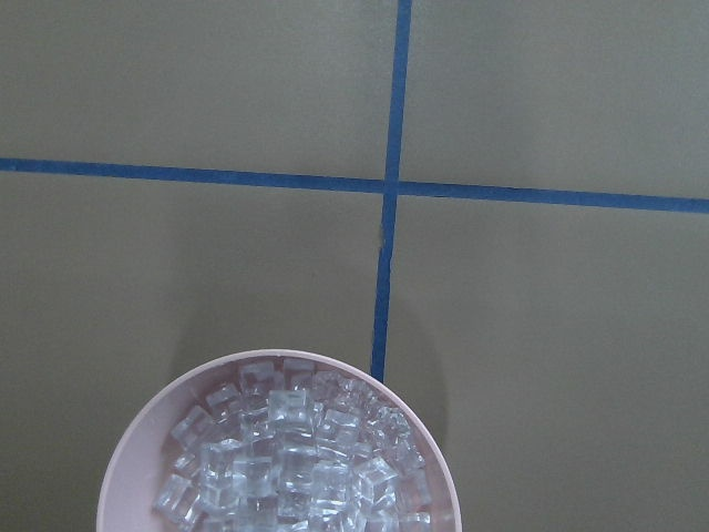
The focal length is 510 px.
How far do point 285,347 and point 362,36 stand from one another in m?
0.24

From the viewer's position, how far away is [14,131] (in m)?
0.39

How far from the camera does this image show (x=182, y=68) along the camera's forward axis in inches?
15.32

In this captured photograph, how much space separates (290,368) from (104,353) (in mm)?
166

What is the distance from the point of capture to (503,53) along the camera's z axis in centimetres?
37.7

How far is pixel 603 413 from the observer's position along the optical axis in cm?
36.7

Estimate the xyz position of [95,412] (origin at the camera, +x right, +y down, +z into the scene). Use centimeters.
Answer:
(-19.5, 11.2, 38.4)

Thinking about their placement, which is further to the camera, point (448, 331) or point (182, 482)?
point (448, 331)

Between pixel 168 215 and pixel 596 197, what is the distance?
1.036 ft

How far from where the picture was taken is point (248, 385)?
0.32 metres

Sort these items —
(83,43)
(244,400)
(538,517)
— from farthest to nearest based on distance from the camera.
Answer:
(83,43) > (538,517) > (244,400)

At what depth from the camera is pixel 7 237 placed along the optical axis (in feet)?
1.29

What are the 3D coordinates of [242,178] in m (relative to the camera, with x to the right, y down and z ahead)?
(-0.085, -0.064, 0.384)

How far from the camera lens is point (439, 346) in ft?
1.22

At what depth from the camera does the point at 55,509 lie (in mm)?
384

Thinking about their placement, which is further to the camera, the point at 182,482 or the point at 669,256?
the point at 669,256

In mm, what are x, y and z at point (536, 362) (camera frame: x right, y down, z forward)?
(130, 71, 370)

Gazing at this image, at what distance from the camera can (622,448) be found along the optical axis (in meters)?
0.37

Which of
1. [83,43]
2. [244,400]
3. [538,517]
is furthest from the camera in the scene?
[83,43]

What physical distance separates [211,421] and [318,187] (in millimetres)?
179

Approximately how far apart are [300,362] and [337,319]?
7.1 centimetres

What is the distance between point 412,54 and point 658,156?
193mm
